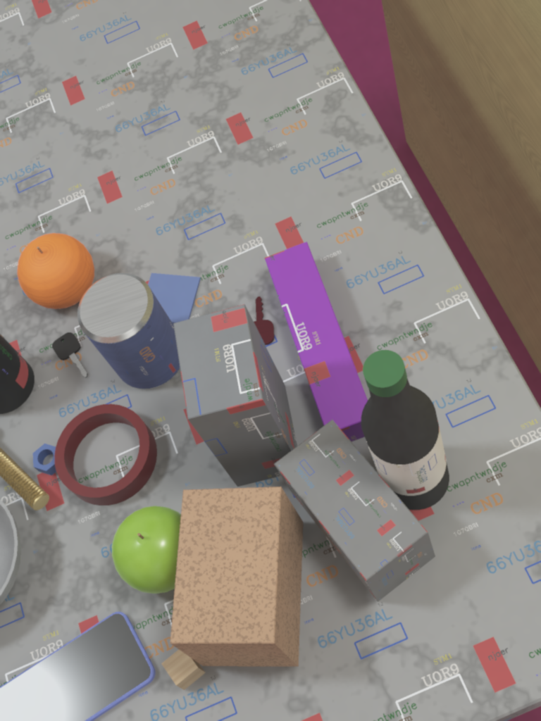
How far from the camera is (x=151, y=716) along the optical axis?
92.9 centimetres

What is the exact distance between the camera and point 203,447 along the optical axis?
1.031 metres

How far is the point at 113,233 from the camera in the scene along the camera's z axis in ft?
3.835

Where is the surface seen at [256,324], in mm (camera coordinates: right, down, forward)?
(-14, -36, 1074)

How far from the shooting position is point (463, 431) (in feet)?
3.217

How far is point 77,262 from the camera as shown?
1.091 m

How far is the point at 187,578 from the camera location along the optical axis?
874mm

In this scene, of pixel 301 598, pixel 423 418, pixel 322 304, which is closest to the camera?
pixel 423 418

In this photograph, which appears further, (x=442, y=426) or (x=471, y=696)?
(x=442, y=426)

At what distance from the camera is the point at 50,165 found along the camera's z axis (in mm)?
1232

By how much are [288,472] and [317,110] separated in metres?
0.454

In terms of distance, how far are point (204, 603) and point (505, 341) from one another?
3.544ft

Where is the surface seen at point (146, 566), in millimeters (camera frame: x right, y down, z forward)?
(-107, 177, 921)

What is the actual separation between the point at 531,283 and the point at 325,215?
0.558m

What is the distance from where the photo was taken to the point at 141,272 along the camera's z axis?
113.8 centimetres

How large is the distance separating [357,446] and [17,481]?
32.7 centimetres

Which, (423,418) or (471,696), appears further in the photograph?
(471,696)

